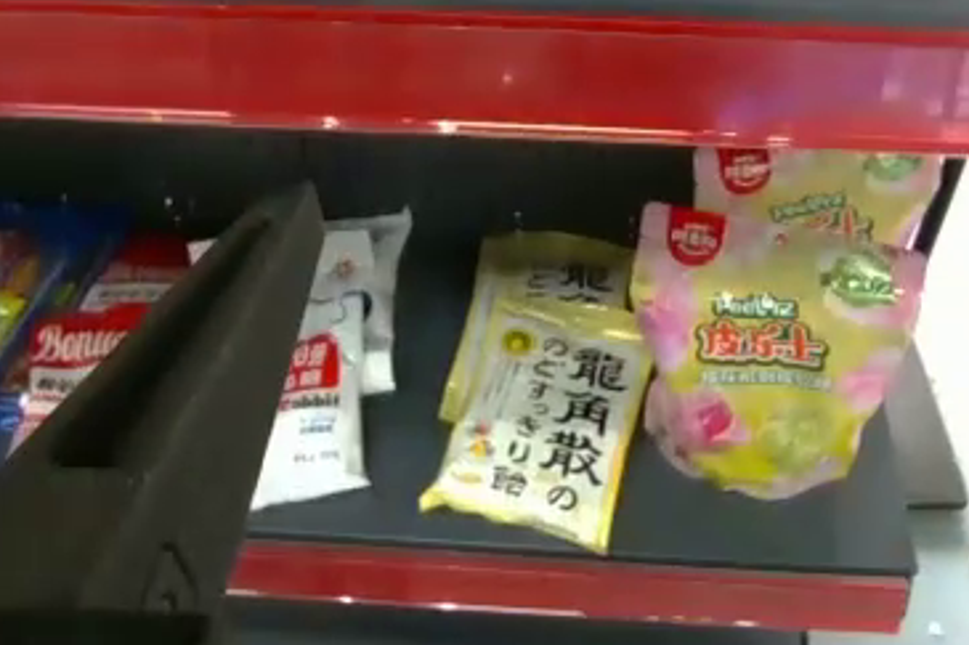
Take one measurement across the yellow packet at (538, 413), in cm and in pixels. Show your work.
Physical size ≈ 12.0 cm
Opposite edges: (471, 396), (630, 437)
Size in pixels = sqrt((630 - 471)^2 + (437 - 396)^2) = 164 px
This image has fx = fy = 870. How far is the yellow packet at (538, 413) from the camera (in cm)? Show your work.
Depth = focal length * physical size / size in pixels = 870 * 12.0 / 164 = 63.7 cm
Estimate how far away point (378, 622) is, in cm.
95.2
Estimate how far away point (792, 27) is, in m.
0.275
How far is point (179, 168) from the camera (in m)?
0.758
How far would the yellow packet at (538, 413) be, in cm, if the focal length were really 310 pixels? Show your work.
Depth = focal length * physical size / size in pixels = 310 * 12.0 / 164 = 22.7 cm
